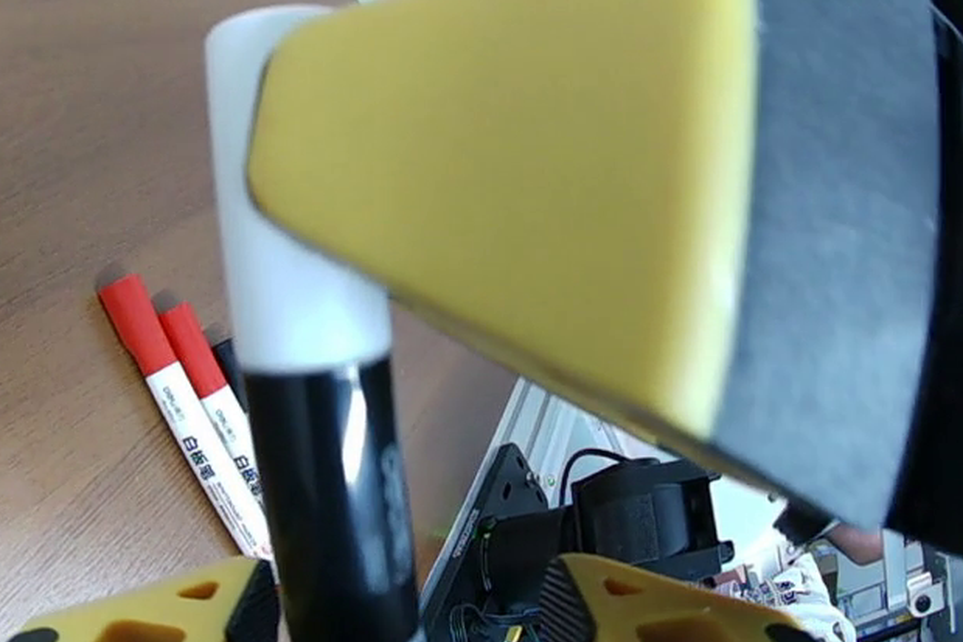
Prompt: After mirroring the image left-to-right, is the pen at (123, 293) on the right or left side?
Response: right

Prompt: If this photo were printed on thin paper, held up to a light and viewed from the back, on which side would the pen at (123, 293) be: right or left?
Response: right

